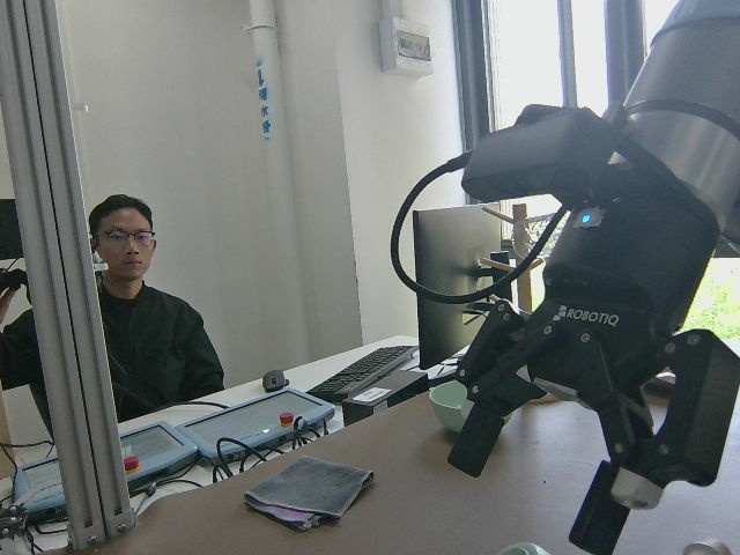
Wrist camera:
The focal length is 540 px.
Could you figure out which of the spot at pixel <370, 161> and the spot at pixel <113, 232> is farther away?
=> The spot at pixel <370, 161> is the more distant one.
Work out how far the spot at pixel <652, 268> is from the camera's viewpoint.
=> It's roughly 9.8 in from the lens.
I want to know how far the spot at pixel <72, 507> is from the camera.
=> Maybe 23.6 in.
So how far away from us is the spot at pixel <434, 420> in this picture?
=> 34.8 in from the camera.
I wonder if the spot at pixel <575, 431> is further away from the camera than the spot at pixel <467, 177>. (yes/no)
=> yes
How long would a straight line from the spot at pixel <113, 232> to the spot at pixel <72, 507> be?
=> It's about 46.6 in.
